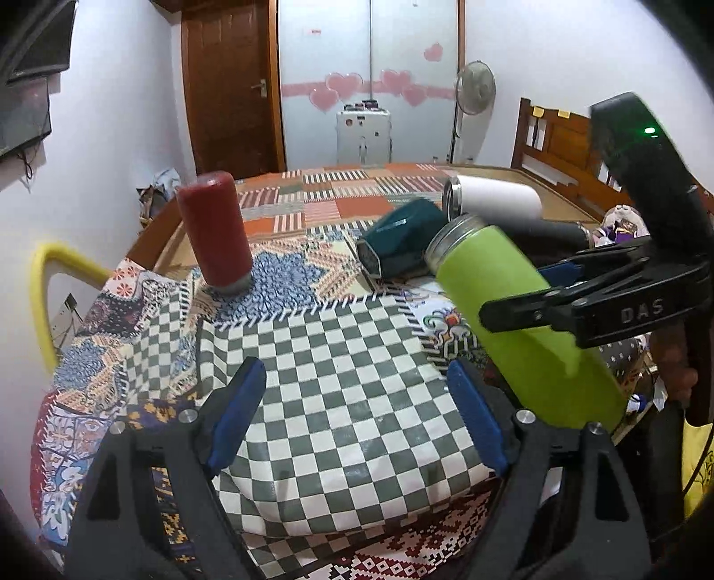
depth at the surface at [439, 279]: 7.3 inches.
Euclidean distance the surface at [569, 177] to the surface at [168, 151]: 117.7 inches.
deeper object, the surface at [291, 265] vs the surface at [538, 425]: The surface at [291, 265].
